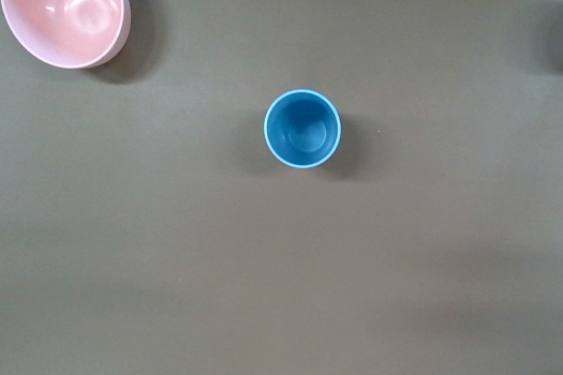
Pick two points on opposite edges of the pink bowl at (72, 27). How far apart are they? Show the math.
True span ≈ 12.6 cm
Edges: (11, 27), (129, 27)
Span in the image = 129 - 11 = 118 px
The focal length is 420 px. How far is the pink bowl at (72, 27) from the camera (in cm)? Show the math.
Distance from the camera = focal length * true span / span in the image = 420 * 12.6 / 118 = 44.8 cm
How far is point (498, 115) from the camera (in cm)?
51.8
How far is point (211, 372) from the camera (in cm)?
61.0
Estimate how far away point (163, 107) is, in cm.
52.7
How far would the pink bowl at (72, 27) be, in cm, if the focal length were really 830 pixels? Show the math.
Distance from the camera = focal length * true span / span in the image = 830 * 12.6 / 118 = 88.6 cm
